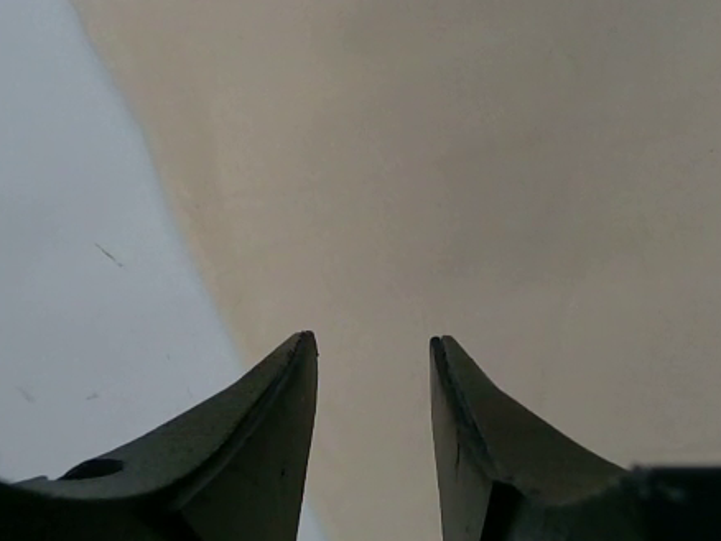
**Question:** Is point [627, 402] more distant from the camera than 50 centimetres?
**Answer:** No.

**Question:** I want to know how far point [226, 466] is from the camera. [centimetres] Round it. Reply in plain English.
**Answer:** Point [226, 466] sits 8 centimetres from the camera.

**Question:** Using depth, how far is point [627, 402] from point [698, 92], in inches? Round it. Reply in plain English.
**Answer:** Going straight from point [627, 402] to point [698, 92] covers 6 inches.

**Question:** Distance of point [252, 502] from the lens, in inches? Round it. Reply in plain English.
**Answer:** In this image, the depth of point [252, 502] is roughly 3 inches.

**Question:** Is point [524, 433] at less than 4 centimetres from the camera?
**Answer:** No.

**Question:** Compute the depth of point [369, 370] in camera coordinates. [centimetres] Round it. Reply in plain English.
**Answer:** Looking through the camera, point [369, 370] is about 33 centimetres away.

